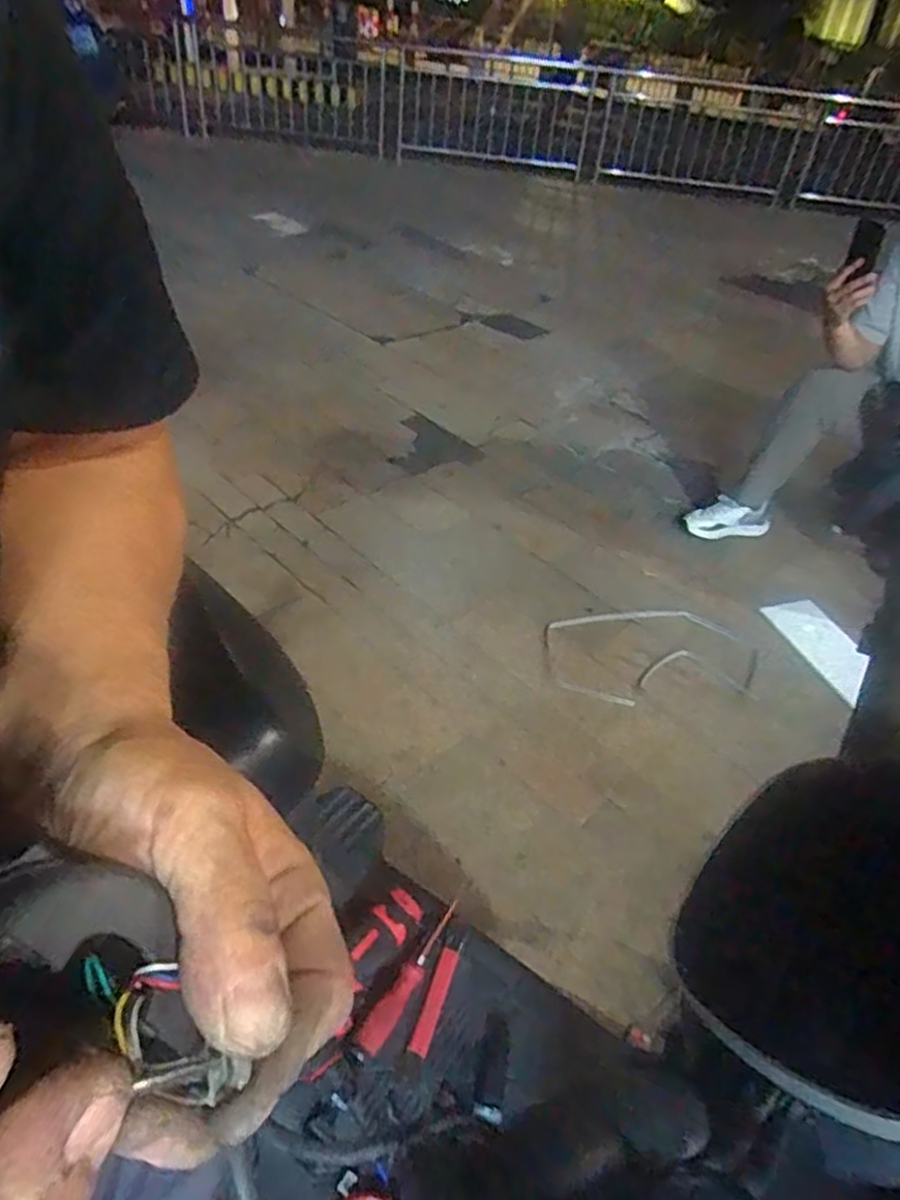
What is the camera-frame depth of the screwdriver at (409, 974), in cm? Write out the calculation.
Edge pixels: (456, 907), (358, 1052)
Real span across the line of sight ≈ 19.7 cm
Apparent span = √((456 - 358)² + (1052 - 907)²) = 175 px
Focal length ≈ 710 px
Distance from the camera = focal length × real span / apparent span = 710 × 19.7 / 175 = 79.9 cm
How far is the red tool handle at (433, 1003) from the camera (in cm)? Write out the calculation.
Edge pixels: (453, 949), (415, 1056)
Real span across the line of sight ≈ 12.8 cm
Apparent span = √((453 - 415)² + (1056 - 949)²) = 114 px
Distance from the camera = focal length × real span / apparent span = 710 × 12.8 / 114 = 79.7 cm
